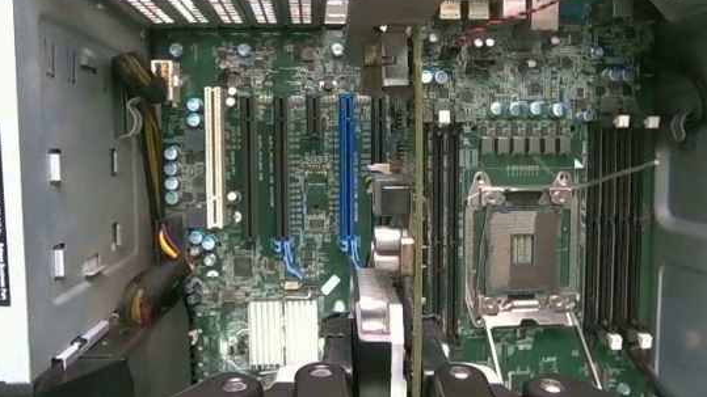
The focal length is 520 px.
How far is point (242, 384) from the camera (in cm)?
10.0
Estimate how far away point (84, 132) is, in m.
0.23
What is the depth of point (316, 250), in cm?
33.2
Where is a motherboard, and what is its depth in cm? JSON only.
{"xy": [281, 131], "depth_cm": 32.6}
